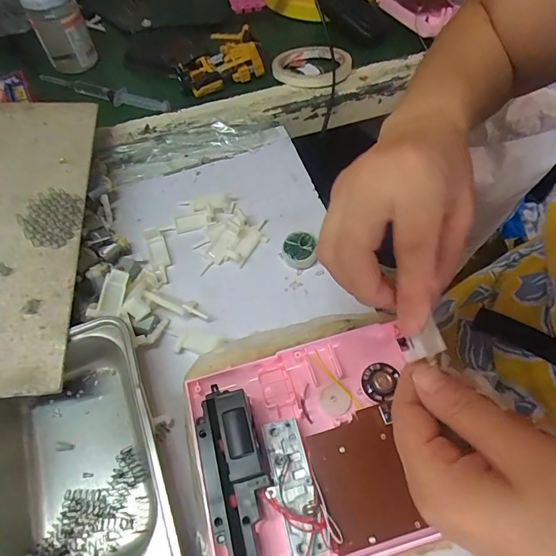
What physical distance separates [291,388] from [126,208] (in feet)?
0.871

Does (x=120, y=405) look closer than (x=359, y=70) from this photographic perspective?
Yes

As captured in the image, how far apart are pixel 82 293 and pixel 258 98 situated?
0.306 m

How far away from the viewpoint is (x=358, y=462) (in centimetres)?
26.1

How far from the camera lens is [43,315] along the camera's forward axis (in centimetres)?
30.9

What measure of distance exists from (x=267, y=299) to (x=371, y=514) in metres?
0.183

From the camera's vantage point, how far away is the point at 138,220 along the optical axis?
42.1cm

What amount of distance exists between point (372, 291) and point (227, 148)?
0.313 metres

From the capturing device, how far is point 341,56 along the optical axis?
51.4cm

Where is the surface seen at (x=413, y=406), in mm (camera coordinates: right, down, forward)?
(69, 66, 209)

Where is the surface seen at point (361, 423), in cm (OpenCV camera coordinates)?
(5.5, 9.7, 27.2)

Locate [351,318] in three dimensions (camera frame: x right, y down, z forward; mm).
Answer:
(56, 30, 306)

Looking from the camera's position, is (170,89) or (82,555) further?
(170,89)

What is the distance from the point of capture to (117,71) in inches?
21.30

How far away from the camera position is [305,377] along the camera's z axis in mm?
298

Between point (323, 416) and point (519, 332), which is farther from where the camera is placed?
point (519, 332)

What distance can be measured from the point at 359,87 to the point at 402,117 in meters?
0.260

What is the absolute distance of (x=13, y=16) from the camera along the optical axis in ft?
1.873

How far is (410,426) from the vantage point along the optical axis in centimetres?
20.4

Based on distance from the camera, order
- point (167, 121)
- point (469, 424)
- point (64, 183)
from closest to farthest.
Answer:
point (469, 424)
point (64, 183)
point (167, 121)

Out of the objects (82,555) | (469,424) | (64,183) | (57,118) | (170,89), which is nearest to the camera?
(469,424)

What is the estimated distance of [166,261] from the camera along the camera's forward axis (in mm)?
387

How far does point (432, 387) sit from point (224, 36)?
1.699 ft
